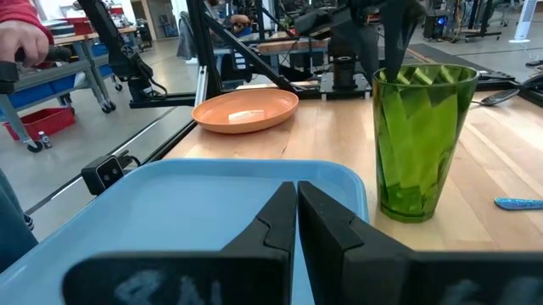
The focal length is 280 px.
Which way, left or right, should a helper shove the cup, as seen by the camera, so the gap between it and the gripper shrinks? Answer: left
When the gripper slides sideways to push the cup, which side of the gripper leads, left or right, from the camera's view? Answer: right
